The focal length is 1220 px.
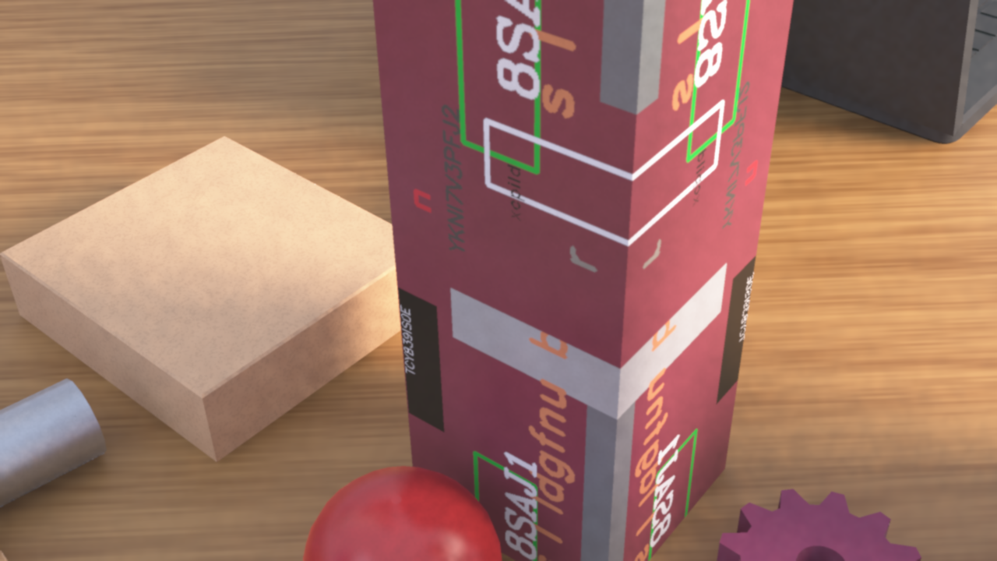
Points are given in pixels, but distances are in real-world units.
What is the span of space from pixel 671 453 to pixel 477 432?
0.055 metres

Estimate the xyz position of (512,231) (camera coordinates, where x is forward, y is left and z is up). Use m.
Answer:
(0.286, -0.003, 0.012)

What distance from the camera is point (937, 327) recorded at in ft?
1.448

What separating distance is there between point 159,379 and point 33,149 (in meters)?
0.203

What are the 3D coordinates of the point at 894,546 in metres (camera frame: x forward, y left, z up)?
(0.349, -0.113, -0.076)

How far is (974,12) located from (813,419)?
18.8 cm

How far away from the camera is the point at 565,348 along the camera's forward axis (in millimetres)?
296

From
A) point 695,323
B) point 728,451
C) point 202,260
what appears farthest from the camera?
point 202,260

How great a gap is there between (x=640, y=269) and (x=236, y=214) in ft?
0.718

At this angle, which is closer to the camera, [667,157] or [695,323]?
[667,157]

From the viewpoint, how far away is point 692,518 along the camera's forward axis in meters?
0.374

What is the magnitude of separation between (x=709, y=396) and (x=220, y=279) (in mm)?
175

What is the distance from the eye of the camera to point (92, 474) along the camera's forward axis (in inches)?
15.42

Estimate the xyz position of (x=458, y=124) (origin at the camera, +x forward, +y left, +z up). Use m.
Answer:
(0.279, 0.009, 0.036)

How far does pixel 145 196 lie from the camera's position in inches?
18.16

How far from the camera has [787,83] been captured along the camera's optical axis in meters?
0.572

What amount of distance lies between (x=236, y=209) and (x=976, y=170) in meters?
0.308

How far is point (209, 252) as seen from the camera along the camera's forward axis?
43.3cm

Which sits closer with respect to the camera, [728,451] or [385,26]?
[385,26]

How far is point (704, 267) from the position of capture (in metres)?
0.307

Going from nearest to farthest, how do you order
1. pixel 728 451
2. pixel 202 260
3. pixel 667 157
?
pixel 667 157 → pixel 728 451 → pixel 202 260

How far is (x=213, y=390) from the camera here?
1.243ft
